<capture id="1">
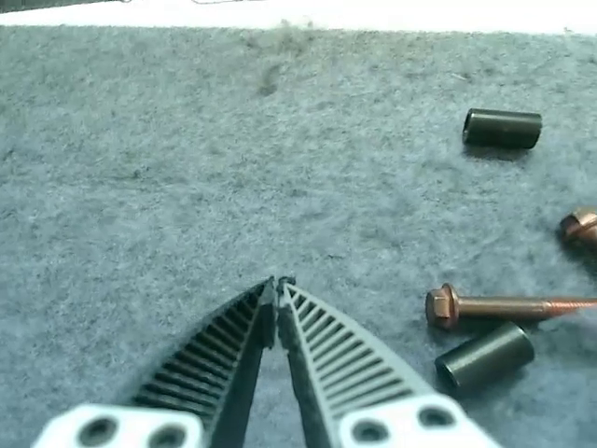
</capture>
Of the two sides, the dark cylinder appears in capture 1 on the right.
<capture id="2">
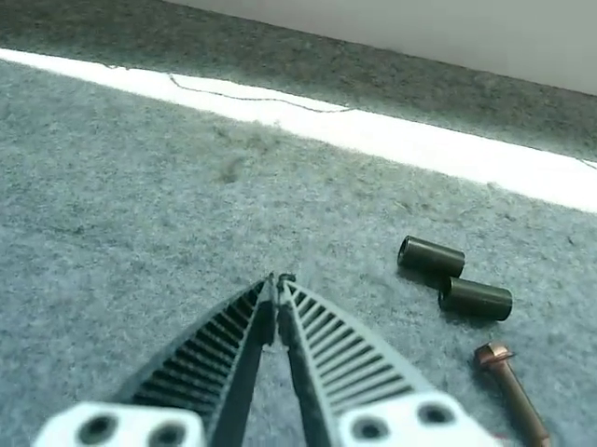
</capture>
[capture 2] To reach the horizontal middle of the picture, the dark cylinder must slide left.
